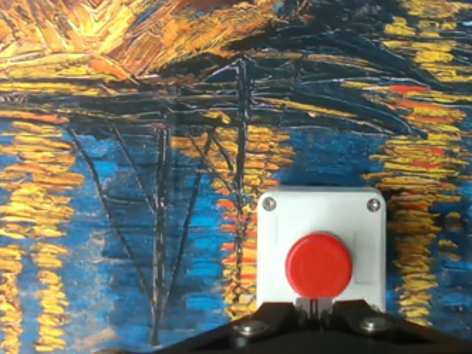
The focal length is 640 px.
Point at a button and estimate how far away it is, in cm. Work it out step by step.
Pixel: (320, 262)
Edges: (285, 265), (351, 265)
Apparent size = 351 - 285 = 66 px
True size ≈ 3.2 cm
Distance from the camera = focal length · true size / apparent size = 640 · 3.2 / 66 = 31.0 cm
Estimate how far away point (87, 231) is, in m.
0.395
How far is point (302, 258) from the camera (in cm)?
30.5
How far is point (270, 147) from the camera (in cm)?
39.2
